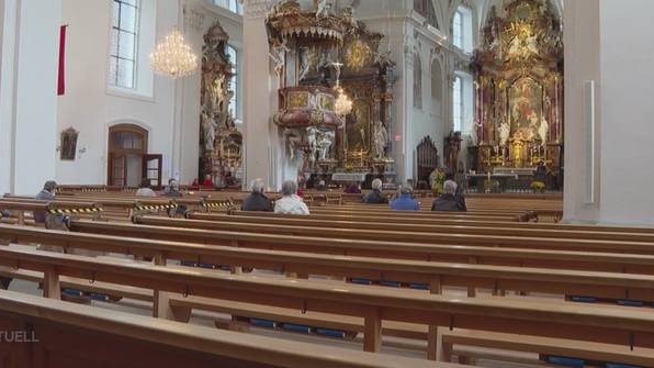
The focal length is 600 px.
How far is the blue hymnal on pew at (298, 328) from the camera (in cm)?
292.8
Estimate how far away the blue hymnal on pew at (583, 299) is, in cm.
344.8
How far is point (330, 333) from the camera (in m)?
2.92
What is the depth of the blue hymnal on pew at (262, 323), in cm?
321.1
